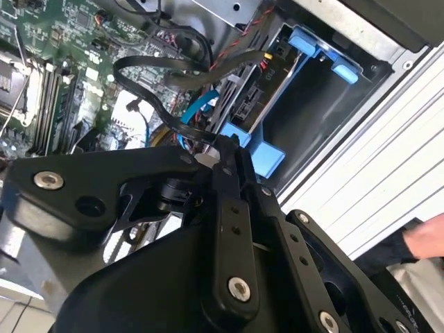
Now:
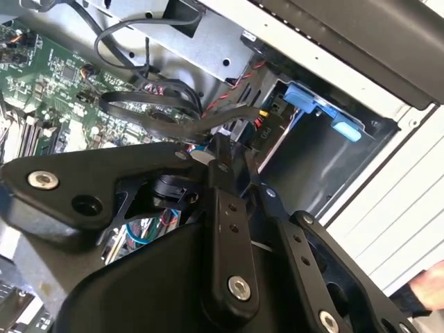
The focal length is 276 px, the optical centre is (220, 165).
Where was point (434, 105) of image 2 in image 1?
[427, 47]
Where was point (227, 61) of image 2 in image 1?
[237, 5]
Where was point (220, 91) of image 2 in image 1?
[231, 38]
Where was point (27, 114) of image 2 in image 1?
[46, 61]
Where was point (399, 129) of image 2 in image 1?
[393, 71]
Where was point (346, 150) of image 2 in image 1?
[346, 94]
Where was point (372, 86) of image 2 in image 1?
[370, 29]
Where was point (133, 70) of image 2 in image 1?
[145, 16]
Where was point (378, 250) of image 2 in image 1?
[375, 197]
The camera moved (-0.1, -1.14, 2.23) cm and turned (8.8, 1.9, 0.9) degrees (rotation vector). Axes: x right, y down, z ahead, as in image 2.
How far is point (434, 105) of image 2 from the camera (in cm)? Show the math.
In image 1: (427, 47)
Lens distortion: small
Without the rotation = (427, 47) rotated by (-8.8, -1.9, -0.9) degrees = (402, 94)
Disparity in x = 402 - 434 = -32 px
Pixels from centre = 402 - 220 = 182 px
Depth = (focal length * move right - pixels from centre * move ahead) / disparity = (276 * (-0.1) - 182 * 2.23) / (-32) = (-27.6 - 405.86) / (-32) = -433.46 / (-32) = 13.5 cm
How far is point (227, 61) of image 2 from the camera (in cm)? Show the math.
In image 1: (237, 5)
Lens distortion: small
Without the rotation = (237, 5) rotated by (-8.8, -1.9, -0.9) degrees = (225, 57)
Disparity in y = 57 - 61 = -4 px, too small to triangulate
Estimated depth ~ 19.6 cm
